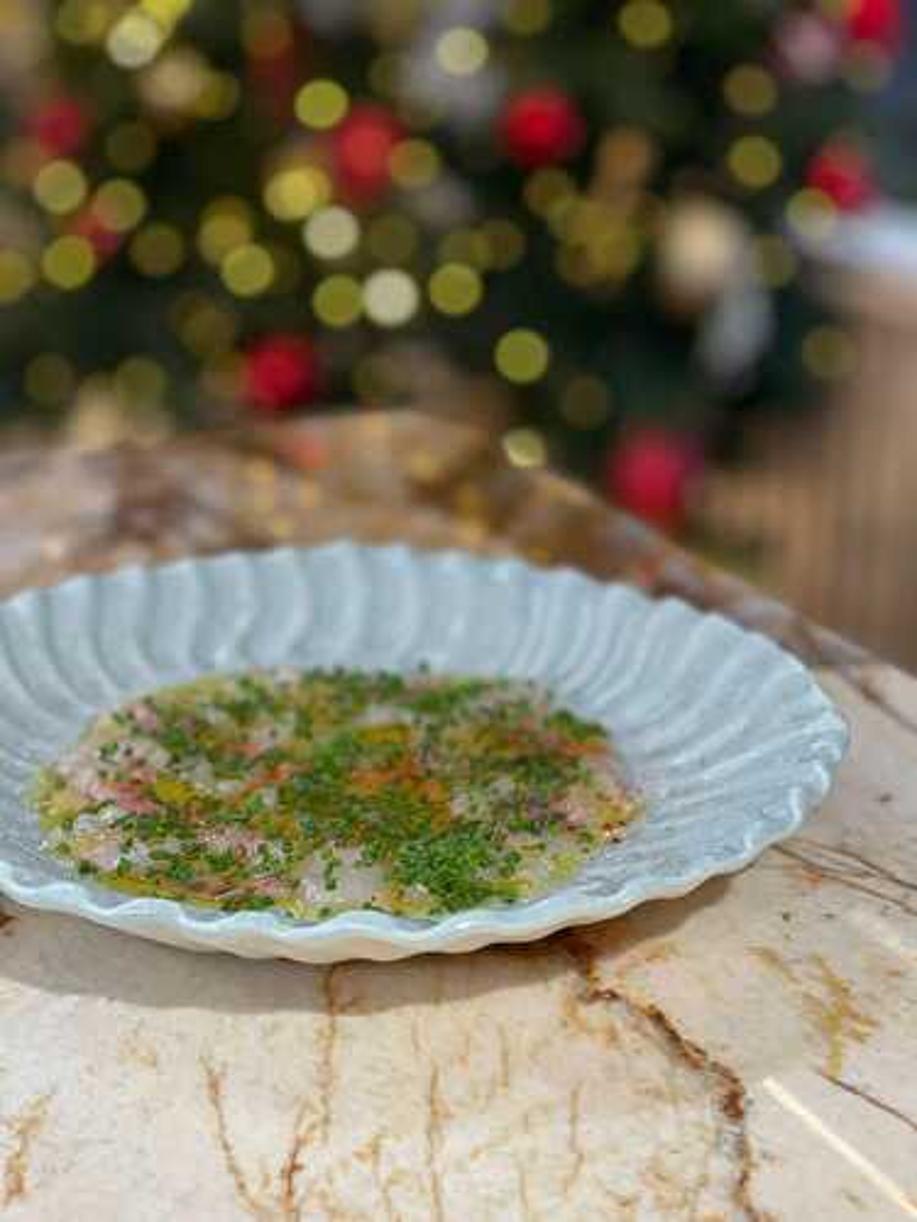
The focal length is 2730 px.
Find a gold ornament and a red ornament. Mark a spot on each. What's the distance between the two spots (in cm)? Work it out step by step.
Gold ornament: pixel (700, 252), depth ≈ 216.5 cm
Red ornament: pixel (654, 475), depth ≈ 214.4 cm
Difference across the image ≈ 18.2 cm
Depth difference = 216.5 − 214.4 = 2.1 cm
Straight-line distance = √(difference across the image² + depth difference²) = √(18.2² + 2.1²) = 18.3 cm
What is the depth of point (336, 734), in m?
1.36
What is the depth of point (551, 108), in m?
2.02
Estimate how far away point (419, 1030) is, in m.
1.22
